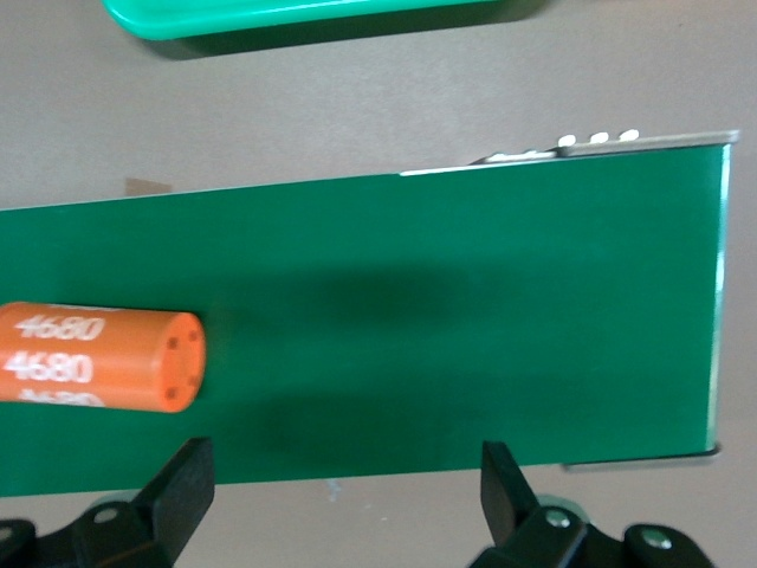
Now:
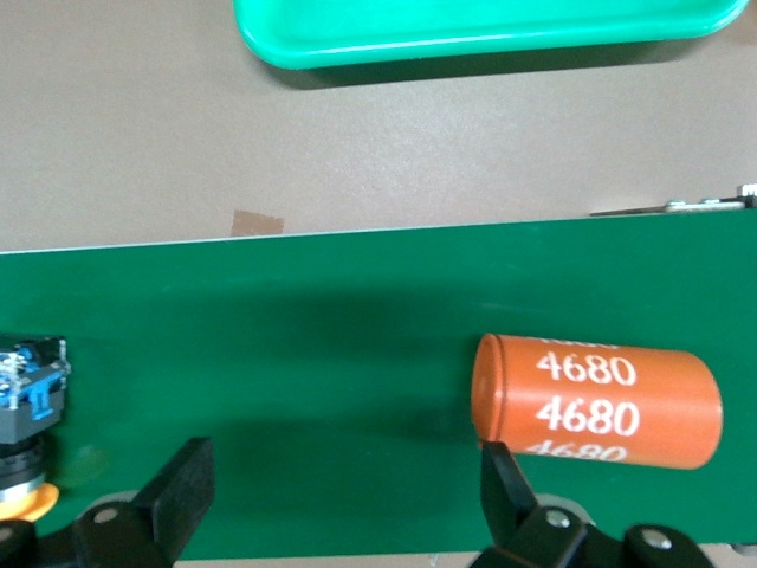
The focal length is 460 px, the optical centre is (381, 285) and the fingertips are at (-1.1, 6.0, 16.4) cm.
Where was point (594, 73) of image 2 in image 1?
[454, 34]
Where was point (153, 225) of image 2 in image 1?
[50, 194]
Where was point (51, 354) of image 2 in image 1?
out of view
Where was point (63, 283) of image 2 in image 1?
out of view
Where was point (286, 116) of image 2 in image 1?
[166, 86]
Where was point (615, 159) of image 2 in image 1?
[477, 116]
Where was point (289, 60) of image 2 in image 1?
[155, 32]
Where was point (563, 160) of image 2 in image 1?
[427, 119]
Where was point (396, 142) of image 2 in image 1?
[270, 108]
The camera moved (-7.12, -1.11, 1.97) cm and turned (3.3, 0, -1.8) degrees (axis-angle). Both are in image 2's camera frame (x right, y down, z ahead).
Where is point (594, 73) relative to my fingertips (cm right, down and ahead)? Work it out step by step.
In image 1: (454, 34)
Lens distortion: small
Corrected for the turn = (454, 34) rotated by (-3.3, 0, 1.8) degrees = (459, 70)
Shift in x = 459 - 594 = -135 px
Pixels from centre = 459 - 381 = 78 px
Depth = (focal length * move right - pixels from centre * move ahead) / shift = (460 * (-7.12) - 78 * 1.97) / (-135) = (-3275.2 - 153.66) / (-135) = -3428.86 / (-135) = 25.4 cm
Right of the camera: about 11.9 cm
Down from the camera: about -11.9 cm
Offset = (right, down, depth) - fingertips = (11.9, -11.9, 25.4) - (-1.1, 6.0, 16.4) = (13.0, -17.9, 9.0) cm
Between the fingers? no
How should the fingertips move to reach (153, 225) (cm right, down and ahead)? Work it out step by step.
In image 1: (50, 194)
Lens distortion: small
Corrected for the turn = (50, 194) rotated by (-3.3, 0, 1.8) degrees = (56, 211)
Shift in x = 56 - 153 = -97 px
Pixels from centre = 56 - 381 = -325 px
Depth = (focal length * move right - pixels from centre * move ahead) / shift = (460 * (-7.12) - (-325) * 1.97) / (-97) = (-3275.2 - (-640.25)) / (-97) = -2634.95 / (-97) = 27.2 cm
Right of the camera = (x - centre x) * depth / focal length = (153 - 381) * 27.2 / 460 = -13.5 cm
Down from the camera = (y - centre y) * depth / focal length = (225 - 285) * 27.2 / 460 = -3.5 cm
Offset = (right, down, depth) - fingertips = (-13.5, -3.5, 27.2) - (-1.1, 6.0, 16.4) = (-12.4, -9.5, 10.8) cm
Between the fingers? no
